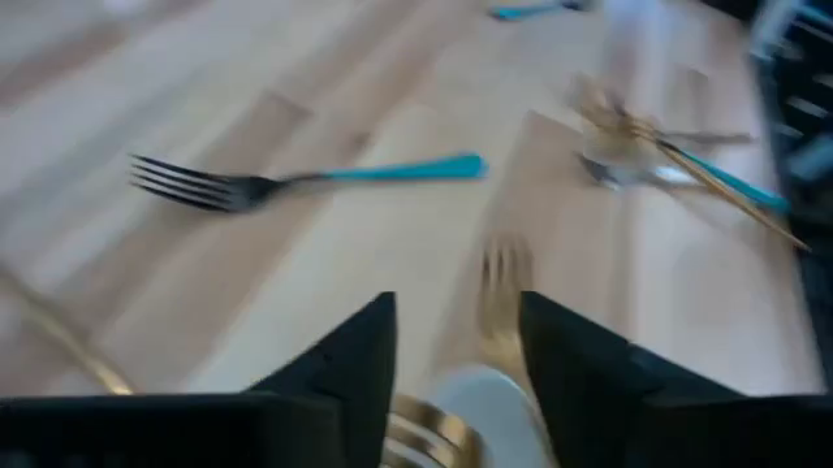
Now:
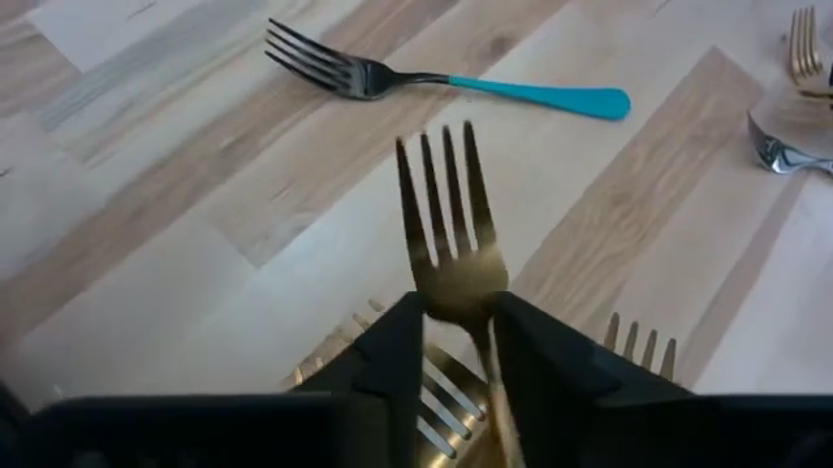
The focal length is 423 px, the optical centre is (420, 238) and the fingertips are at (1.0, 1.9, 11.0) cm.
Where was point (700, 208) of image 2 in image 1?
[569, 228]
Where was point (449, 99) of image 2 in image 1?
[330, 193]
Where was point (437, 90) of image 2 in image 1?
[317, 187]
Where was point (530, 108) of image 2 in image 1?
[402, 185]
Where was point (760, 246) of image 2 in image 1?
[625, 245]
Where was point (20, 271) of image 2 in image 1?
out of view
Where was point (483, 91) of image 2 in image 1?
[359, 178]
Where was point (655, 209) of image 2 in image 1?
[534, 238]
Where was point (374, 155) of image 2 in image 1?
[274, 257]
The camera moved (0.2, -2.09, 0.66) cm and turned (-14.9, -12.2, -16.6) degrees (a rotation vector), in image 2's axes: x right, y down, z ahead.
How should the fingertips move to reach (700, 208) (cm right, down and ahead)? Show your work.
Match in image 1: (569, 228)
Lens distortion: small
Without the rotation = (569, 228) rotated by (14.9, 12.2, 16.6) degrees = (699, 173)
Shift in y = 173 - 208 = -35 px
Pixels from centre = 173 - 238 = -65 px
Depth = (focal length · move down - pixels from centre · move ahead) / shift = (423 · (-2.09) - (-65) · 0.66) / (-35) = (-884.07 - (-42.9)) / (-35) = -841.17 / (-35) = 24.0 cm
Right of the camera ≈ 16.1 cm
Down from the camera ≈ -1.7 cm
Offset = (right, down, depth) - fingertips = (16.1, -1.7, 24.0) - (1.0, 1.9, 11.0) = (15.1, -3.6, 13.0) cm
Is that point where the fingertips would close? no
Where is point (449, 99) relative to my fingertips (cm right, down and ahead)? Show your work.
Match in image 1: (330, 193)
Lens distortion: small
Without the rotation = (330, 193) rotated by (14.9, 12.2, 16.6) degrees = (451, 67)
Shift in y = 67 - 99 = -32 px
Pixels from centre = 67 - 238 = -171 px
Depth = (focal length · move down - pixels from centre · move ahead) / shift = (423 · (-2.09) - (-171) · 0.66) / (-32) = (-884.07 - (-112.86)) / (-32) = -771.21 / (-32) = 24.1 cm
Right of the camera = (x - centre x) · depth / focal length = (449 - 420) · 24.1 / 423 = 1.7 cm
Down from the camera = (y - centre y) · depth / focal length = (99 - 238) · 24.1 / 423 = -7.9 cm
Offset = (right, down, depth) - fingertips = (1.7, -7.9, 24.1) - (1.0, 1.9, 11.0) = (0.7, -9.8, 13.1) cm
Is that point where the fingertips would close? no
